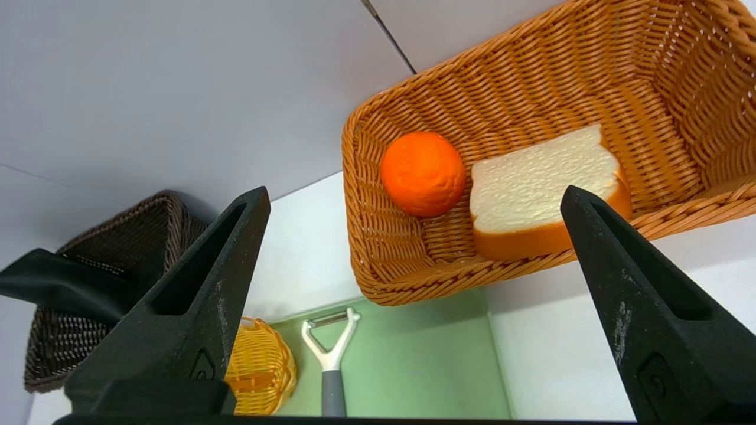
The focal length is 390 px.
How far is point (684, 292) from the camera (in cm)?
8.3
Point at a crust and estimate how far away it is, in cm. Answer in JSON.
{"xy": [544, 239], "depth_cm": 23.3}
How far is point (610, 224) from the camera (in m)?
0.10
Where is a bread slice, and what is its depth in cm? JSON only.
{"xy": [523, 179], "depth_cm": 28.5}
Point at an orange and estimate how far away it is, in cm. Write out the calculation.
Pixel: (423, 179)
Endpoints: (394, 141), (451, 207)
Span in the image = sqrt((451 - 394)**2 + (207 - 141)**2) = 87 px
Physical span ~ 7.7 cm
Depth = focal length * physical span / span in the image = 390 * 7.7 / 87 = 34.5 cm
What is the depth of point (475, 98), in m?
0.35
